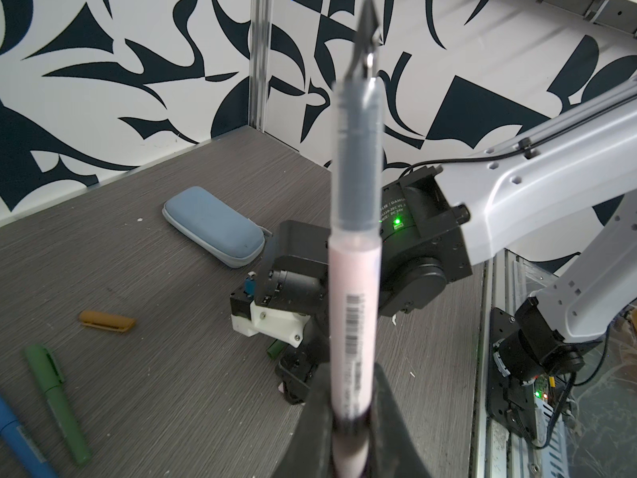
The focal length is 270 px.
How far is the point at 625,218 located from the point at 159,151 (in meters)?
0.774

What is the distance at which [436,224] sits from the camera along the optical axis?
0.167 metres

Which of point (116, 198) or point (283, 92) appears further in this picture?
point (283, 92)

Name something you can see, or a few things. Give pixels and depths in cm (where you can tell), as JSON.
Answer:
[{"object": "white-pink pen", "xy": [354, 315]}, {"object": "black motor housing", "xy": [415, 207], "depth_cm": 18.5}]

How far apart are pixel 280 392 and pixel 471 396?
0.284 m

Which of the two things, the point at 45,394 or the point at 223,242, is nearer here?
the point at 45,394

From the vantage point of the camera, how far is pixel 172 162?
1.967 ft

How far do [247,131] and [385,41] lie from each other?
41.1 cm

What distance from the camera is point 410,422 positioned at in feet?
1.149

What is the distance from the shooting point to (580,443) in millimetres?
364

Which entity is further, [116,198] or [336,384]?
[116,198]

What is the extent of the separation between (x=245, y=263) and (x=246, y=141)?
1.301 feet

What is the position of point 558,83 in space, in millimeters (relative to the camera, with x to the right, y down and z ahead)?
(441, -266, 430)

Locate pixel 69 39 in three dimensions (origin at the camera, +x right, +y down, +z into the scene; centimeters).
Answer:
(-36.0, -27.3, 42.2)

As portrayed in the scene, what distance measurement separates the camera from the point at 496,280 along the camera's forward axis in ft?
1.824

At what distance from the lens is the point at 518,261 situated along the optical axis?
2.023ft

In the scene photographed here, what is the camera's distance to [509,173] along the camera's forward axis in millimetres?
159

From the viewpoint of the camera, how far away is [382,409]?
0.063 metres
